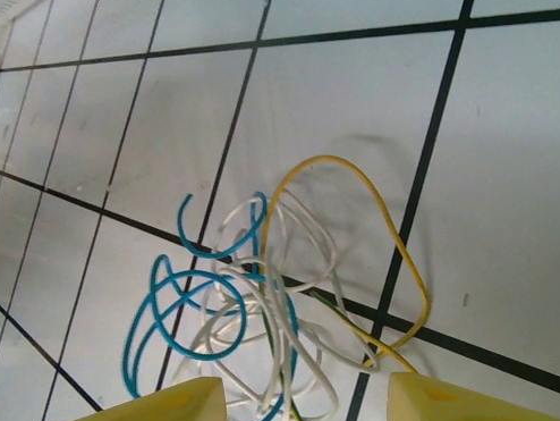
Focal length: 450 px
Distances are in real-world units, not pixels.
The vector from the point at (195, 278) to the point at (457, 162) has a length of 4.9 inches.
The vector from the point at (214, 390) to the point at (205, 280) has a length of 4.8 inches.
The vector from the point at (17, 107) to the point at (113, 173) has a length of 8.5 inches.
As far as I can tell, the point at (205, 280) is 7.9 inches from the camera.
